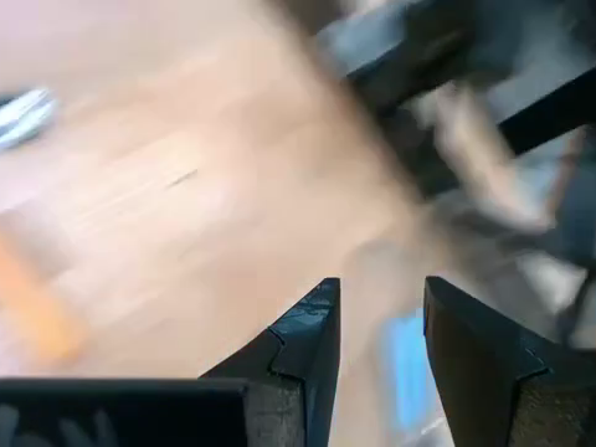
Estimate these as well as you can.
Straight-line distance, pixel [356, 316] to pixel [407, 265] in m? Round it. 0.08
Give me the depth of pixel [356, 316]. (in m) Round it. 0.35
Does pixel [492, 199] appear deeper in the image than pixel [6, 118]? Yes.
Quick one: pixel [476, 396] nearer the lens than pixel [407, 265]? Yes.
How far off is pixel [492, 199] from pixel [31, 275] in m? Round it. 0.47
